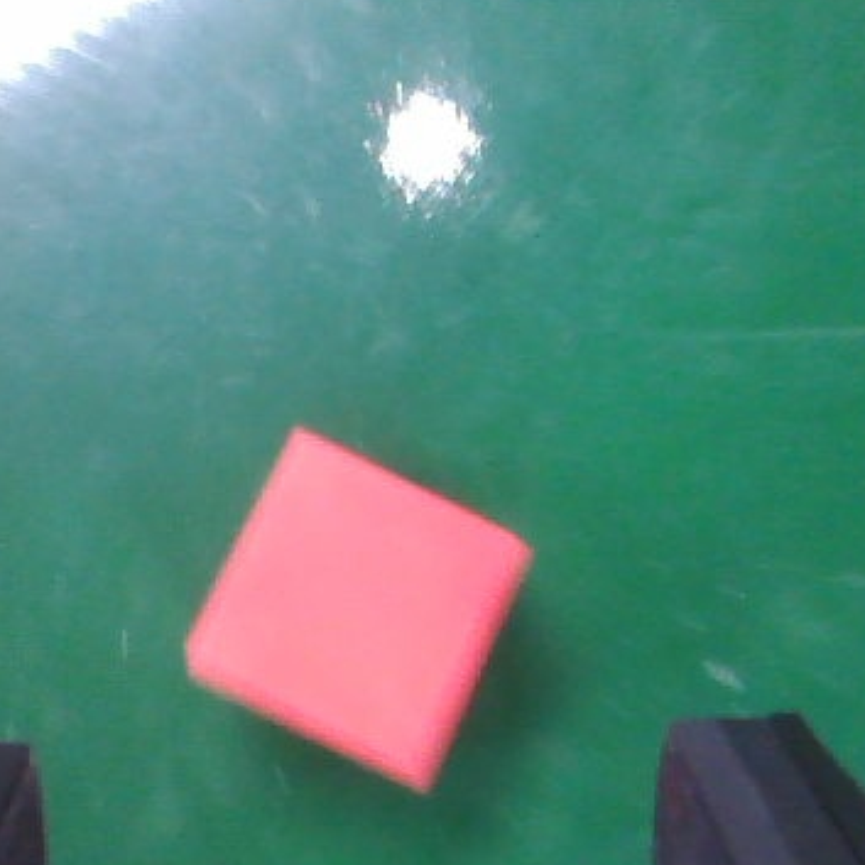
> How wide should I open the fingers to get around the red block? Use a full sentence.
The width of the red block is 4.0 centimetres.
